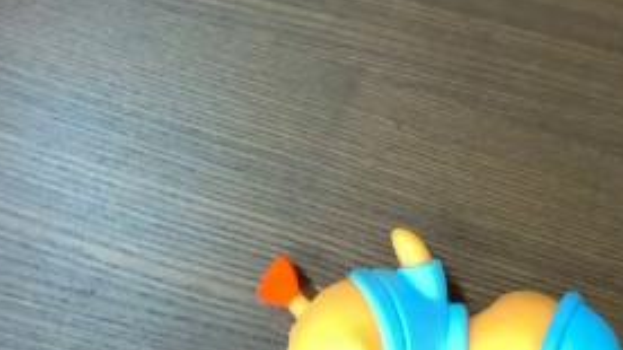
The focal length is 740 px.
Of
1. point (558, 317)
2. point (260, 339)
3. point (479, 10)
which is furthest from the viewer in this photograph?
point (479, 10)

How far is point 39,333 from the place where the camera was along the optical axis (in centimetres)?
26.8

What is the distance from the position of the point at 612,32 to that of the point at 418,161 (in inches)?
3.81

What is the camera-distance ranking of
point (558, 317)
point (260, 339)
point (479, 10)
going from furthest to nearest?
point (479, 10)
point (260, 339)
point (558, 317)

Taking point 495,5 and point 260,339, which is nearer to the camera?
point 260,339

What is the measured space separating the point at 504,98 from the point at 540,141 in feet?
0.07

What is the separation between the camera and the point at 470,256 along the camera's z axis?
26.3 cm

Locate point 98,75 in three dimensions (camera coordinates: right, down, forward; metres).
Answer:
(-0.075, -0.036, 0.290)

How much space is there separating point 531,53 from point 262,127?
0.353 ft

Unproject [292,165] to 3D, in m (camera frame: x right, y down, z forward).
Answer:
(-0.006, -0.003, 0.276)

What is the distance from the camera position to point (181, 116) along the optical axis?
284mm

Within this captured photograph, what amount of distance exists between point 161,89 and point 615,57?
175 mm

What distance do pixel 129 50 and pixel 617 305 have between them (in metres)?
0.20

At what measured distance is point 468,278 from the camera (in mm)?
261

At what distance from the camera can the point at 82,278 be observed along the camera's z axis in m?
0.27

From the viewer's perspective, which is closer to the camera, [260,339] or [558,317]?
[558,317]

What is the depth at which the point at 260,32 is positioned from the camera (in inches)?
11.44

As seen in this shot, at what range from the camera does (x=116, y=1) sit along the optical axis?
0.976ft

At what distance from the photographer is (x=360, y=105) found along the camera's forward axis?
0.28 metres

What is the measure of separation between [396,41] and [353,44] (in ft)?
0.05

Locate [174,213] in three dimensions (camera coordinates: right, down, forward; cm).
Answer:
(-4.6, 1.4, 27.5)

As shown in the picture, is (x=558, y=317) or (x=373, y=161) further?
(x=373, y=161)

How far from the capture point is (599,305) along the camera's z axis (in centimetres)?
25.4
